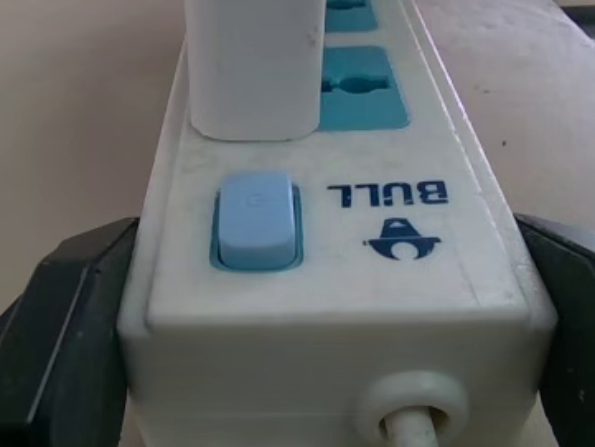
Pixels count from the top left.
(1) How far do you reckon the spot at (53,347) is from the spot at (450,432) in millimeters? Roughly is fine.
Solution: 56
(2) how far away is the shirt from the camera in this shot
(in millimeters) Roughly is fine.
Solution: Shirt not visible
(3) Quick one: depth of the blue switch in millimeters? Roughly is fine.
Solution: 92
